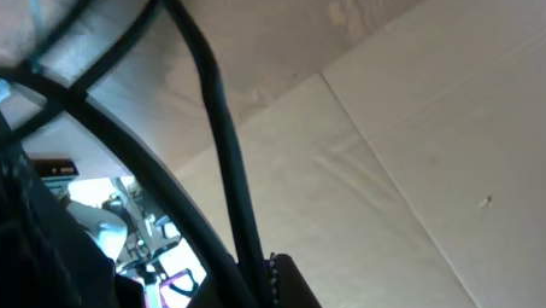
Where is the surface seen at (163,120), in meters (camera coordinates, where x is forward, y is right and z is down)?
(0.563, -0.160, -0.049)

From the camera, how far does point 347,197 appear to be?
77.4cm

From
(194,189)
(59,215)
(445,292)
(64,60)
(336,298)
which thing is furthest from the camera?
(194,189)

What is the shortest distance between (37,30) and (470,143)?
0.685 meters

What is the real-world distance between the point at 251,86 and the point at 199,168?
0.963 feet

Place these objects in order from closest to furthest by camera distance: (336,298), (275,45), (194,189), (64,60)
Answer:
(64,60), (275,45), (336,298), (194,189)

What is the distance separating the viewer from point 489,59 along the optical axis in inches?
27.41

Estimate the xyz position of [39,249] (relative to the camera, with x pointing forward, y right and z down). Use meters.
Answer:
(0.135, -0.083, 0.034)

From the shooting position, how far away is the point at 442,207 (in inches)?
28.62

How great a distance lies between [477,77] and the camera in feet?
2.305

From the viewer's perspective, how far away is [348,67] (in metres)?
0.762

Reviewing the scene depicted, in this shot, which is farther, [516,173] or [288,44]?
[516,173]

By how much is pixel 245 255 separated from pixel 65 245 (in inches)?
3.36

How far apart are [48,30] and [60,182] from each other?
28.4cm

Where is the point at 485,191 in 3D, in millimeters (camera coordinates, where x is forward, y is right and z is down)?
(707, 372, 65)

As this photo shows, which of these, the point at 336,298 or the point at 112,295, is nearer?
the point at 112,295

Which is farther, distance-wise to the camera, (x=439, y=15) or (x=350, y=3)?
(x=439, y=15)

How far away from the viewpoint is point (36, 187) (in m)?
0.134

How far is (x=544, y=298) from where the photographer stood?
0.692 m

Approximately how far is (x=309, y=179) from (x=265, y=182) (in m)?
0.091

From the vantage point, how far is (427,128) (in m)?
0.729

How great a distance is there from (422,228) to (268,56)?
43.4 cm

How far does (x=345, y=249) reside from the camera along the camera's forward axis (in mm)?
779
